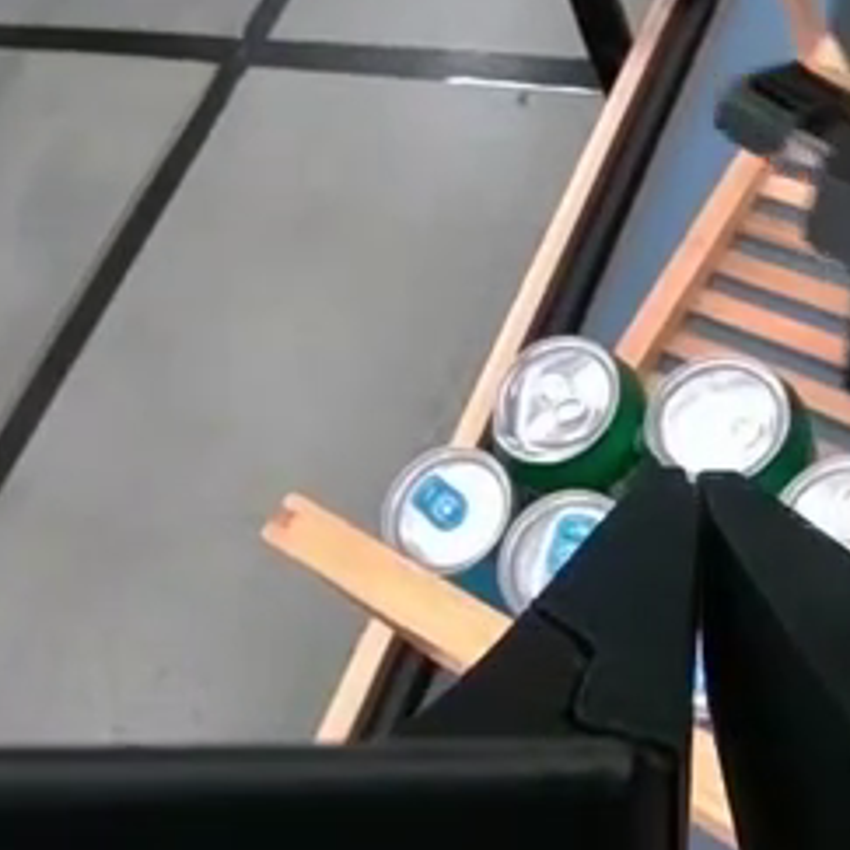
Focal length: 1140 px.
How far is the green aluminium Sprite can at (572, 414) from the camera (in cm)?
45.8
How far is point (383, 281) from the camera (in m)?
1.89
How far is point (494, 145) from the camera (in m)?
1.98
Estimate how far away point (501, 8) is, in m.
2.18
